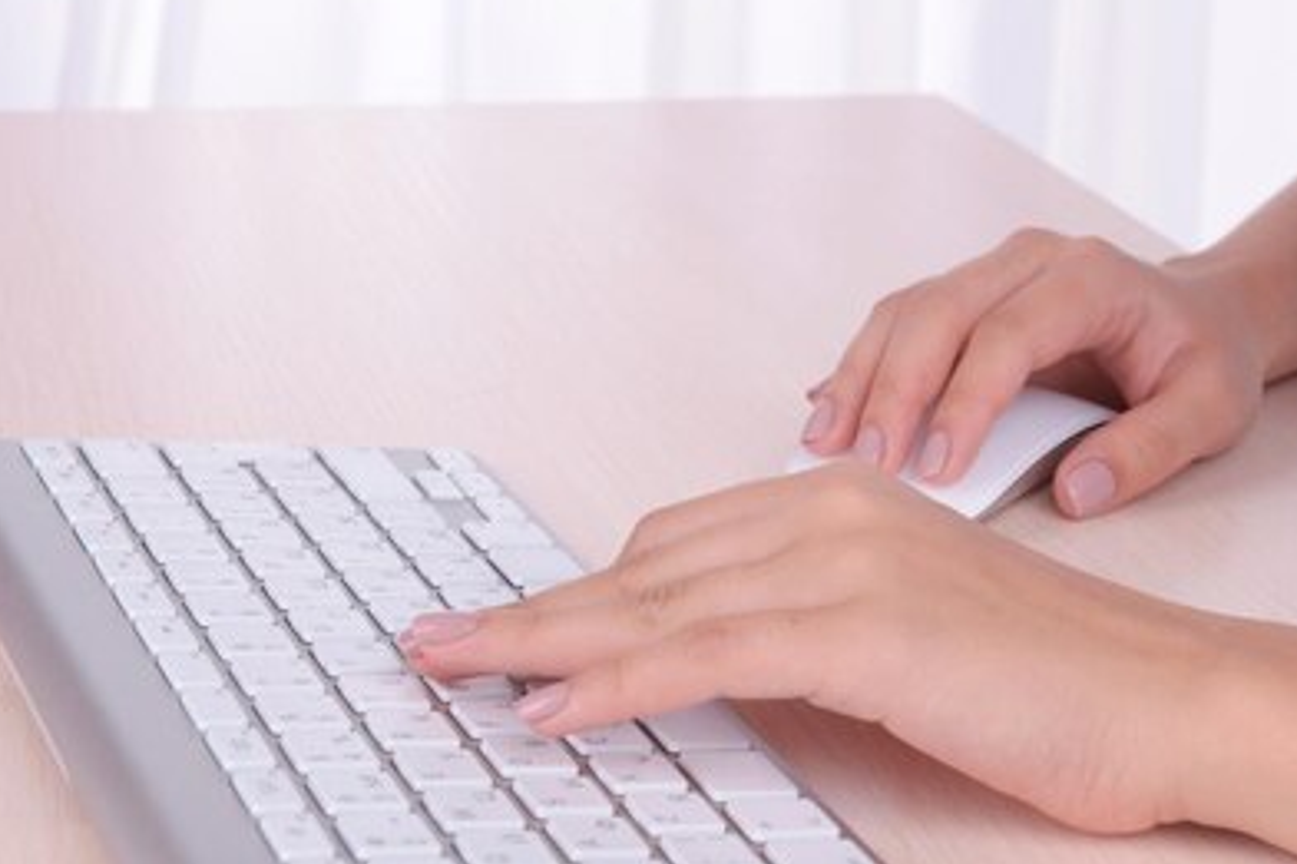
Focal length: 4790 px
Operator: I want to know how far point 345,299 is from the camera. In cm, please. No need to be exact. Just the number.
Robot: 123
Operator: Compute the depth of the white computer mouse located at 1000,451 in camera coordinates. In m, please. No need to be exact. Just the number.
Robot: 1.15
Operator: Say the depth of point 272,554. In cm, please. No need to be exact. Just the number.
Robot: 103
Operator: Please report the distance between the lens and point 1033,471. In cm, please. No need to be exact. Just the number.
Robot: 116
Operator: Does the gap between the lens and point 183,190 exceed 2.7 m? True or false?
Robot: False
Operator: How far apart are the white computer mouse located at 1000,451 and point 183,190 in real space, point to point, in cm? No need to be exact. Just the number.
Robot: 28
